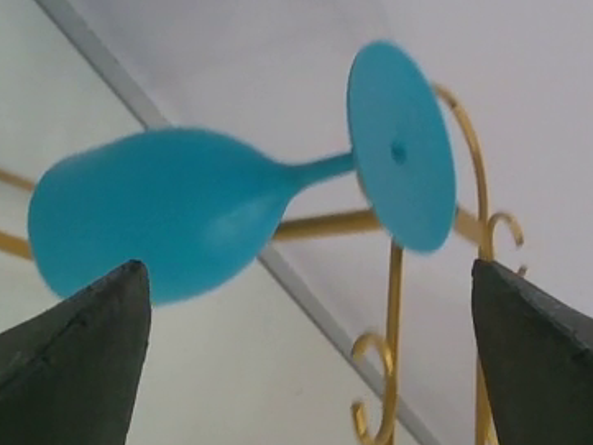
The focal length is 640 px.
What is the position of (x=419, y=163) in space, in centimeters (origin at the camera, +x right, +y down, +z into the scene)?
(4.4, -2.1, 22.6)

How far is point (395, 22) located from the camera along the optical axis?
0.428 metres

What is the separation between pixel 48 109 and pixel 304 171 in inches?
13.02

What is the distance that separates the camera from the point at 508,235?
535 mm

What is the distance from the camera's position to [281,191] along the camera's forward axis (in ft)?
0.817

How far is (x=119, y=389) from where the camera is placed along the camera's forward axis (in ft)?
0.415

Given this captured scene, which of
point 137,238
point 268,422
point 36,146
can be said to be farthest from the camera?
point 268,422

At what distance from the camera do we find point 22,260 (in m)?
0.471

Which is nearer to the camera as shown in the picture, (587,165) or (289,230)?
(289,230)

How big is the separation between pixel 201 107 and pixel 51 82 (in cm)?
12.5

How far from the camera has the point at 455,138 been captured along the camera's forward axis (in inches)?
18.72

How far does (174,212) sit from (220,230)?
1.9 cm

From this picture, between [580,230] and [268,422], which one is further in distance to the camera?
[268,422]

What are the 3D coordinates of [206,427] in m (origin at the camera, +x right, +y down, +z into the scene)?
(-0.080, 0.183, 0.579)

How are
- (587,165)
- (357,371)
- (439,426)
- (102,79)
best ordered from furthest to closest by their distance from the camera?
(439,426) → (357,371) → (102,79) → (587,165)

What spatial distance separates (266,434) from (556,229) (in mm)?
336

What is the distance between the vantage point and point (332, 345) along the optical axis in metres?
0.732

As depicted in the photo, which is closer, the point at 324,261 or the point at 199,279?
the point at 199,279

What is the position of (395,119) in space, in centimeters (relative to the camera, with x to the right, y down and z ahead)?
(3.4, -3.6, 21.9)

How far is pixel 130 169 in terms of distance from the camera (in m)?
0.259

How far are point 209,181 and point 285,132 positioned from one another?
309 mm

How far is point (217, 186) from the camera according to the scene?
0.247 m
